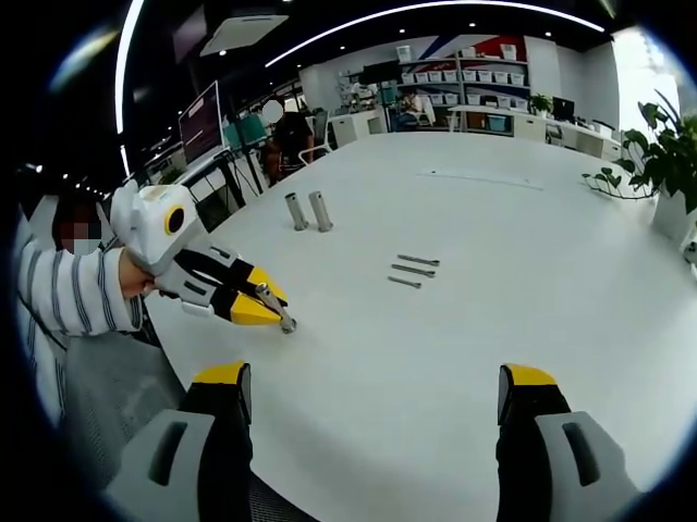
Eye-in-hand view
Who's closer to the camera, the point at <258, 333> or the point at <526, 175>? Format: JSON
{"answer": "point at <258, 333>"}
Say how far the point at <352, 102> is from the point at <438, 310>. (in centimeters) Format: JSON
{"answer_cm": 496.3}
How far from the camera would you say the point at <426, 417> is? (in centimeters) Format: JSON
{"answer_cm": 13.9}
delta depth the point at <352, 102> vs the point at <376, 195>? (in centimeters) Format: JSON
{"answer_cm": 340.6}
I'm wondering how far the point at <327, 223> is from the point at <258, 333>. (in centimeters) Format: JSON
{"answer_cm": 20.0}
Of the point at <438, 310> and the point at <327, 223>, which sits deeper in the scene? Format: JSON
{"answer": "point at <327, 223>"}
